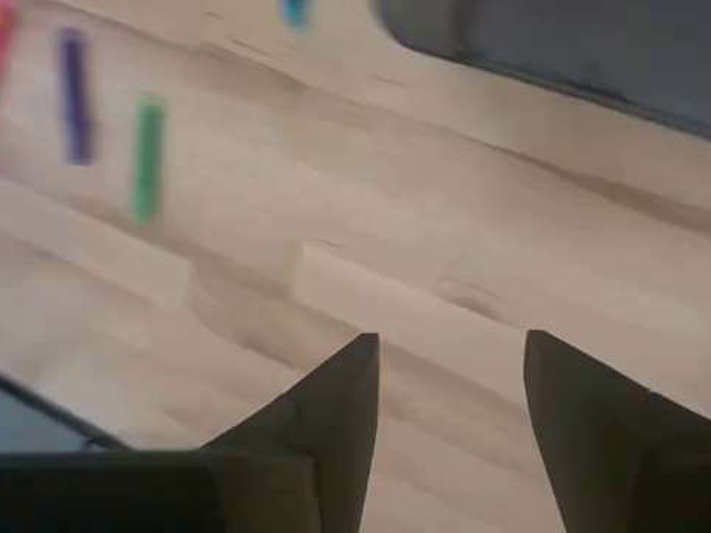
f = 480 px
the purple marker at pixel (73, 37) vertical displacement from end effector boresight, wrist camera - Up 89 millimeters.
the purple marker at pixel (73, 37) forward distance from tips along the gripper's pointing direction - 257 millimeters.
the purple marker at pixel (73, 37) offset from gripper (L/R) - Left 236 millimeters.
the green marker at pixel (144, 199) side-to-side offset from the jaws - Left 197 millimeters.
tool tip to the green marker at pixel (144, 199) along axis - 236 millimeters.
